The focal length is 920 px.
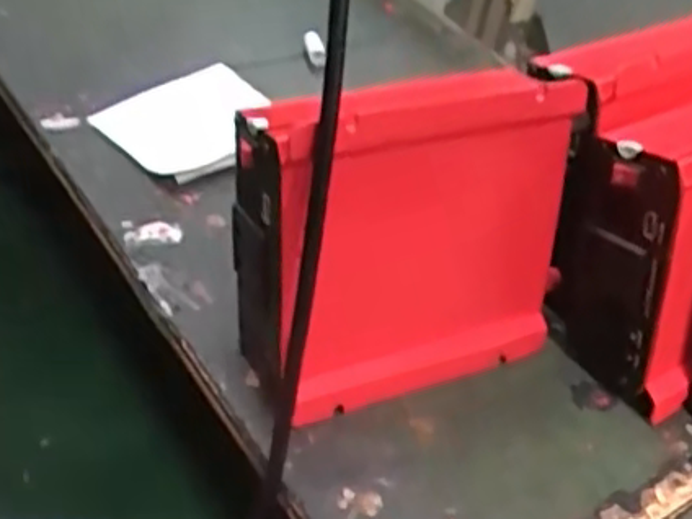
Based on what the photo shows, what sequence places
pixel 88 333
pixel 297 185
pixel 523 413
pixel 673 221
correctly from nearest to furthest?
1. pixel 297 185
2. pixel 673 221
3. pixel 523 413
4. pixel 88 333

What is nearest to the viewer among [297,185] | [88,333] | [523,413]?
[297,185]

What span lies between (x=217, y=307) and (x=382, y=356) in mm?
108

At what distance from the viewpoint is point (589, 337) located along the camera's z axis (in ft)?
1.772

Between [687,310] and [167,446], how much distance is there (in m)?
0.840

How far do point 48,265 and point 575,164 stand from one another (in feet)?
2.890

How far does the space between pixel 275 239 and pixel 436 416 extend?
0.142m

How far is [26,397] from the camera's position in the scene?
4.282 ft

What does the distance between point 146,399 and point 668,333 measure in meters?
0.818

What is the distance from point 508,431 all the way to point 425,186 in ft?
0.475

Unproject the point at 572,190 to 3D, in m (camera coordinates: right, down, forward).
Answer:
(0.126, -0.039, 0.511)

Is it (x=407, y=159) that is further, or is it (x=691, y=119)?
(x=691, y=119)

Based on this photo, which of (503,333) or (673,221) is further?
(503,333)

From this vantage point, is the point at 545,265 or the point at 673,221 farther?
the point at 545,265

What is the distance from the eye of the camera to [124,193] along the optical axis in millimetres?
603

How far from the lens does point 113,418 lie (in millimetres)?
1223

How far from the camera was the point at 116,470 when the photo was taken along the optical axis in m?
1.244

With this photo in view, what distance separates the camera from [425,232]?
479 millimetres

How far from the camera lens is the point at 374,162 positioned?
17.06 inches

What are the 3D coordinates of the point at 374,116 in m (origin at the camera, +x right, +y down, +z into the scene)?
(0.013, -0.065, 0.419)

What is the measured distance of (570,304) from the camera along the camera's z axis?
0.558m

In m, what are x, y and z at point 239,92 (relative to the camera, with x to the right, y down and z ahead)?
(-0.078, -0.122, 0.671)

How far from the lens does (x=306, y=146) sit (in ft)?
1.326
